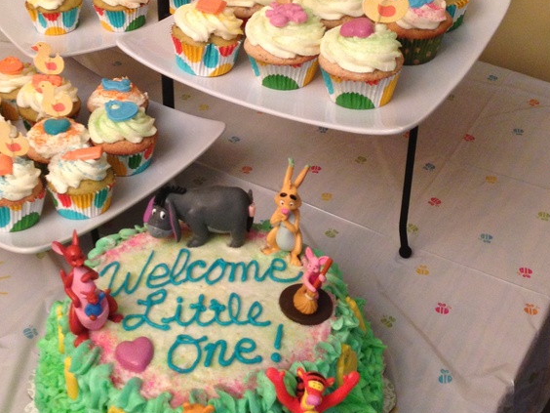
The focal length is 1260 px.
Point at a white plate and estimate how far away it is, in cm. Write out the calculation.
Position in the image: (314, 94)
Opposite edges: (127, 53), (472, 64)
Apparent size = sqrt((472 - 127)^2 + (64 - 53)^2) = 345 px
True size: about 28.0 cm
Distance = focal length * true size / apparent size = 1260 * 28.0 / 345 = 102.3 cm
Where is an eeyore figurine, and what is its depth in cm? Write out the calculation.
Position in the image: (201, 213)
Opposite edges: (145, 212), (254, 214)
Apparent size = sqrt((254 - 145)^2 + (214 - 212)^2) = 109 px
True size: about 7.9 cm
Distance = focal length * true size / apparent size = 1260 * 7.9 / 109 = 91.3 cm
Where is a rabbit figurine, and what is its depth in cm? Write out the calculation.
Position in the image: (288, 217)
Opposite edges: (291, 264), (292, 158)
Apparent size = sqrt((292 - 291)^2 + (264 - 158)^2) = 106 px
True size: about 7.7 cm
Distance = focal length * true size / apparent size = 1260 * 7.7 / 106 = 91.5 cm
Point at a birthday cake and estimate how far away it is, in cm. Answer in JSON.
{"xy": [205, 396], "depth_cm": 82.7}
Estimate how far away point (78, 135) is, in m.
1.05
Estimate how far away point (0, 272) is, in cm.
107.2
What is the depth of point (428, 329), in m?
0.99
